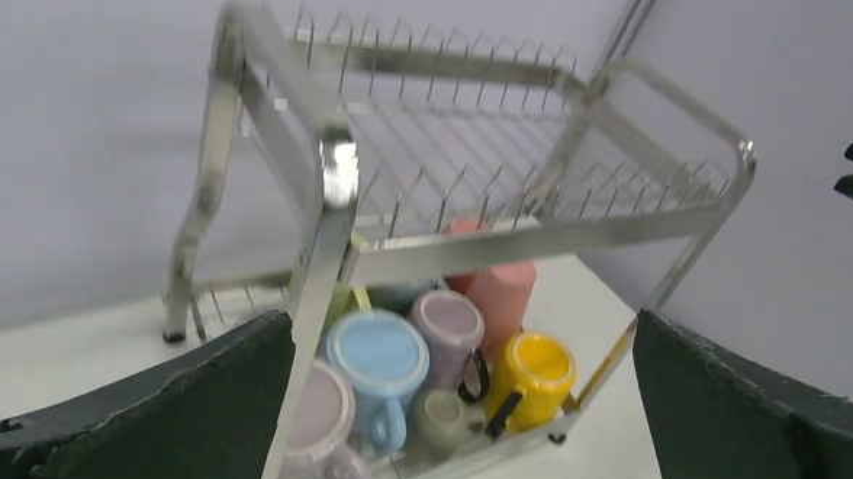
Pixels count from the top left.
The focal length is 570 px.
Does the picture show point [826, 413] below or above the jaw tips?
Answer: Point [826, 413] appears below the jaw tips in the picture.
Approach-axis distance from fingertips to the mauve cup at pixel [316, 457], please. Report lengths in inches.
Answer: About 3.1 in.
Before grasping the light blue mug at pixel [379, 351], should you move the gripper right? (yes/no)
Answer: No.
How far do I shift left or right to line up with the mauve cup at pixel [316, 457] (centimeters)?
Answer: 12.0 cm to the left or so.
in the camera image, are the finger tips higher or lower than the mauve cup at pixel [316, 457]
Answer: In the camera image, the finger tips appear higher than the mauve cup at pixel [316, 457].
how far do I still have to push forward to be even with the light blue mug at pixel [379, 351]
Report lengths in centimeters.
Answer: Looks like 19.4 cm.
